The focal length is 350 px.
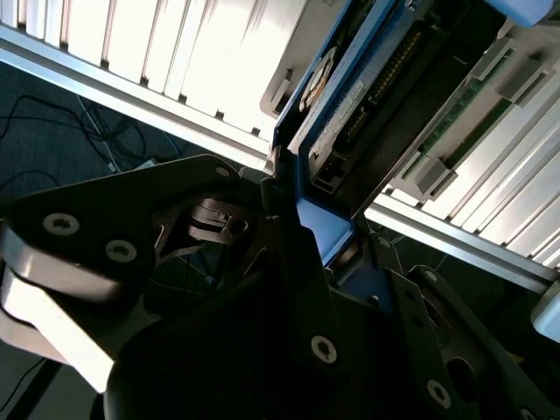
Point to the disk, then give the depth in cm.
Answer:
(337,108), 13.3 cm

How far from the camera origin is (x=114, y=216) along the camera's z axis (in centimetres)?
7.6

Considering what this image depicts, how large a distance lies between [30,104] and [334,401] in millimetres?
1532

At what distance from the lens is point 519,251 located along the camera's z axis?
41.0 cm

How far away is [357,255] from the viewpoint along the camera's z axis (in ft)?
0.413

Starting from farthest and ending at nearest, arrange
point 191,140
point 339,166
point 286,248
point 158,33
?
point 191,140 > point 158,33 > point 339,166 > point 286,248

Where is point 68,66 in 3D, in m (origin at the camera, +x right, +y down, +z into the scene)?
(-0.205, -0.139, 0.335)

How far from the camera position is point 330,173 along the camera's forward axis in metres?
0.127

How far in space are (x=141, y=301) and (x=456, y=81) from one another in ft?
0.350

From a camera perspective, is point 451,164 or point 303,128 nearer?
point 303,128

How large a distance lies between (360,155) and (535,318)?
452 millimetres

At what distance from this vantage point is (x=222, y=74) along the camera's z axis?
0.329 meters

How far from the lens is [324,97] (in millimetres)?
146

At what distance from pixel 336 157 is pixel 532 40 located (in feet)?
0.912

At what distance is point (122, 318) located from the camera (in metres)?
0.068

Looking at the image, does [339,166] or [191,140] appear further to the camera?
[191,140]

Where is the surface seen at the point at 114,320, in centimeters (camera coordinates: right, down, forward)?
(-3.2, 2.2, 6.6)

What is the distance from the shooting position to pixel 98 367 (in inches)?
2.47
